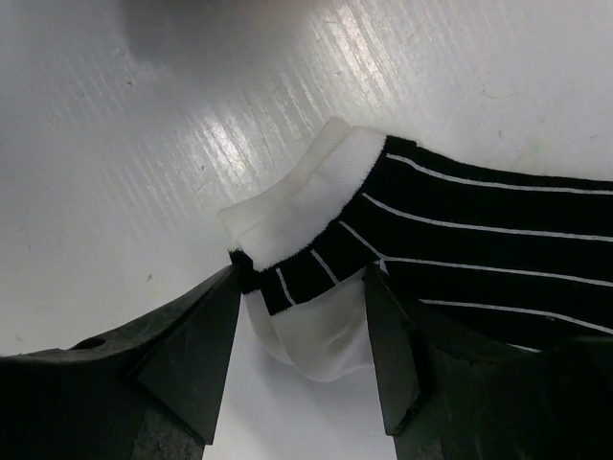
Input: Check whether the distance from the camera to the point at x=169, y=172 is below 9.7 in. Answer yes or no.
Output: yes
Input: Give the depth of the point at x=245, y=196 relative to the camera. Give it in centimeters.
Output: The camera is 15.1 cm from the point at x=245, y=196.
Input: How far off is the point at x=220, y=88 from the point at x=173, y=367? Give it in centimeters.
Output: My estimate is 10.3 cm.
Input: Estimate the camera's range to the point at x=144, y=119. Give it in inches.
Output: Approximately 5.9 in.
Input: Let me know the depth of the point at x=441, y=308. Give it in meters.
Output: About 0.144 m from the camera.
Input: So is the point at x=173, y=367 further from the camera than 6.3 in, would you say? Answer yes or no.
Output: no
